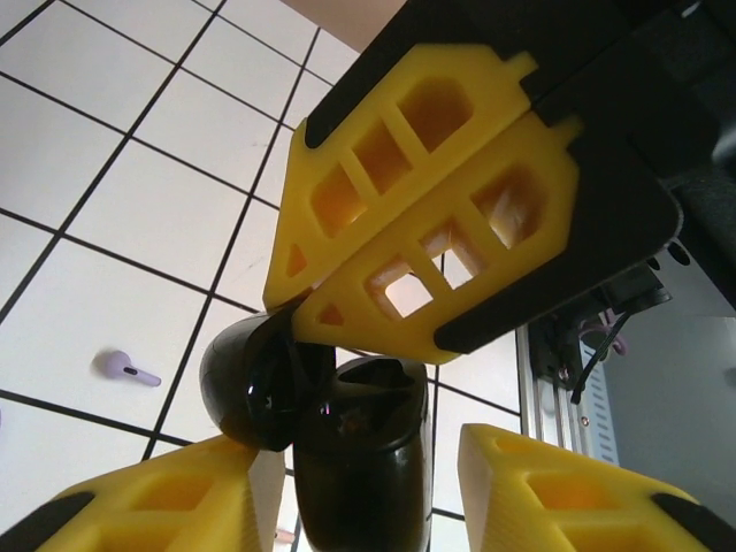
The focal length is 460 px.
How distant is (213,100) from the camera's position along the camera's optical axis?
0.404m

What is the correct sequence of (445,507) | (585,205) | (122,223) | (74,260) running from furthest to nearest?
(445,507) > (122,223) > (74,260) > (585,205)

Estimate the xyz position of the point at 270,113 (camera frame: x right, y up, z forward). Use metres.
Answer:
(-0.091, 0.158, 0.435)

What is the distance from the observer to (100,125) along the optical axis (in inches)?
13.18

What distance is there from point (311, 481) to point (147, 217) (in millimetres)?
302

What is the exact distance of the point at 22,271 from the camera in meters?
0.266

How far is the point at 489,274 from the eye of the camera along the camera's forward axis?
7.1 cm

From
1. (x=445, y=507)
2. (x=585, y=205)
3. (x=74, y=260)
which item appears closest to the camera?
(x=585, y=205)

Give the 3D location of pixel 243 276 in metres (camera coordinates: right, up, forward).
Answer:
(-0.092, 0.002, 0.340)

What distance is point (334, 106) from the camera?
80 millimetres

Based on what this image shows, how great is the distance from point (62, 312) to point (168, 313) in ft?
0.193

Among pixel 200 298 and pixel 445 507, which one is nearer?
pixel 200 298

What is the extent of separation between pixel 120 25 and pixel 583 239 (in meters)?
0.455

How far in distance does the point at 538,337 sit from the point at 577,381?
60 mm

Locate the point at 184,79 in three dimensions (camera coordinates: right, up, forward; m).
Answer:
(-0.160, 0.175, 0.398)

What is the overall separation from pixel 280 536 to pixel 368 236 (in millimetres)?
258

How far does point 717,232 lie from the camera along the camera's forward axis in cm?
8.7

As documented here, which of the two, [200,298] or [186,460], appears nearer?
[186,460]

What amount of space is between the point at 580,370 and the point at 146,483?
19.82 inches

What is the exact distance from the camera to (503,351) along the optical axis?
454 mm

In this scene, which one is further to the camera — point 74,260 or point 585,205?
point 74,260

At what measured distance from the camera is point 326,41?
0.539 meters

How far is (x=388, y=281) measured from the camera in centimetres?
8.8
